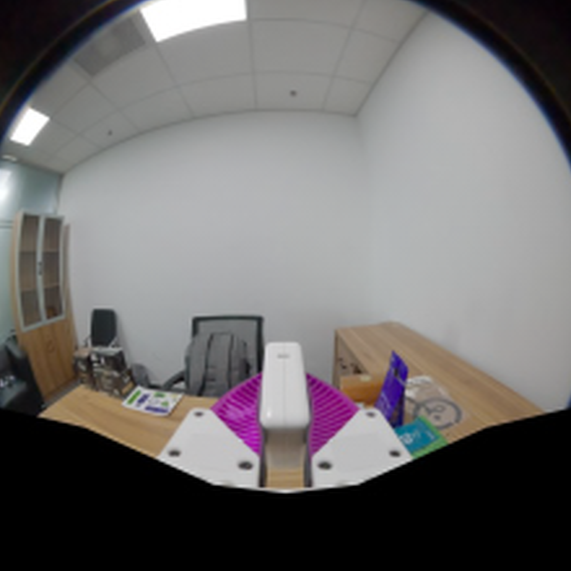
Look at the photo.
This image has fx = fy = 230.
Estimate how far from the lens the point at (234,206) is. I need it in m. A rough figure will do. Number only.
1.6
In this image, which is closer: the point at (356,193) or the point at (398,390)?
point at (398,390)
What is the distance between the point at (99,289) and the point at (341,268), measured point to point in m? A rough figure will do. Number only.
2.2
